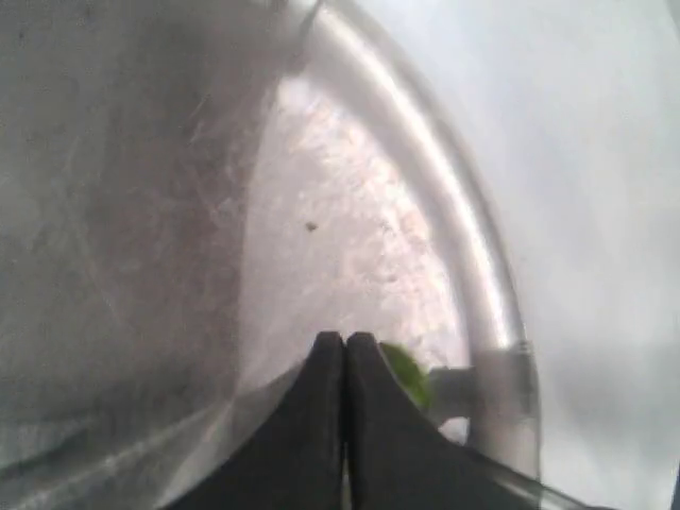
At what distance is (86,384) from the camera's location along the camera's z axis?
0.384ft

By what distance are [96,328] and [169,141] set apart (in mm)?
55

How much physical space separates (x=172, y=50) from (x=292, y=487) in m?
0.133

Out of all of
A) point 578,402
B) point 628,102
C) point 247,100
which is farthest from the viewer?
point 628,102

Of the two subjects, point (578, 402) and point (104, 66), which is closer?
point (104, 66)

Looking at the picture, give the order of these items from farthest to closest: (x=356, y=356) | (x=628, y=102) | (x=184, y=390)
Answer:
(x=628, y=102) > (x=184, y=390) > (x=356, y=356)

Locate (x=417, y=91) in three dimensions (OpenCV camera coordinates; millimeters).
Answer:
(35, -62, 234)

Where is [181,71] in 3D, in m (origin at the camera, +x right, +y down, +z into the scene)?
(-0.047, -0.047, 0.156)

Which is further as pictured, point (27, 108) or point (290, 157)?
point (290, 157)

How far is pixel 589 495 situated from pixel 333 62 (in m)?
0.224

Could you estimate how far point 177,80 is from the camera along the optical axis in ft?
0.506

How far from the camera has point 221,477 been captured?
65mm

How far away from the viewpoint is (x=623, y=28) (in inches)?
18.28

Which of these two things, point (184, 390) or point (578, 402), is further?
point (578, 402)

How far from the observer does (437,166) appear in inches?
9.02

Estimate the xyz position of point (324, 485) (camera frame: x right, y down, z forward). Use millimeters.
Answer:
(-2, 30, 63)

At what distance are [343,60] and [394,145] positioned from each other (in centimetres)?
3.9

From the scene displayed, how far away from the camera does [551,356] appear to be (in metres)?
0.256

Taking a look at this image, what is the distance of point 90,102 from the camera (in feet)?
0.445

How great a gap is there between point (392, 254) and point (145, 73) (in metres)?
0.102

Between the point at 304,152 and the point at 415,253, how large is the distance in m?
0.059

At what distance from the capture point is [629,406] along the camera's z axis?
30.0cm

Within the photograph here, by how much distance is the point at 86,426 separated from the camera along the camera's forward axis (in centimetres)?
11.5
